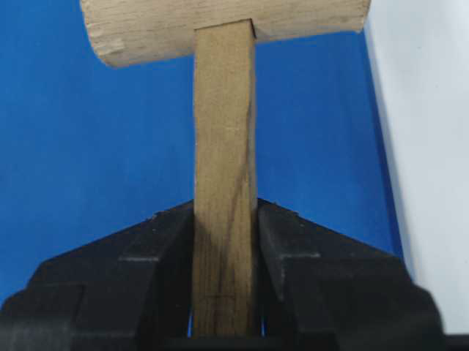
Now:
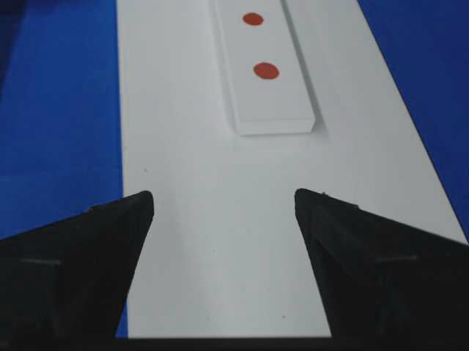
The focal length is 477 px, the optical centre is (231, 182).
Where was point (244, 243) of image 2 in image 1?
out of view
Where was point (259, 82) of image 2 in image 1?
out of view
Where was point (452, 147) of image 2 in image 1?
out of view
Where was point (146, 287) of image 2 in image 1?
out of view
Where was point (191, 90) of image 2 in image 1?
out of view
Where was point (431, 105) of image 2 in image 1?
out of view
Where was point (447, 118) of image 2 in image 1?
out of view
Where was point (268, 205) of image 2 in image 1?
out of view
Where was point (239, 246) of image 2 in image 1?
out of view
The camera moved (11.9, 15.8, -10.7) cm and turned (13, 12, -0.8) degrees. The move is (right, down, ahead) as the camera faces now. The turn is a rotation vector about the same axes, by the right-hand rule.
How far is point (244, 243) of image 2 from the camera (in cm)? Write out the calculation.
In image 1: out of view, so can't triangulate
Estimated depth: about 31.8 cm
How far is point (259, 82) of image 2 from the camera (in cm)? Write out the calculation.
In image 1: out of view, so can't triangulate
Estimated depth: about 36.5 cm
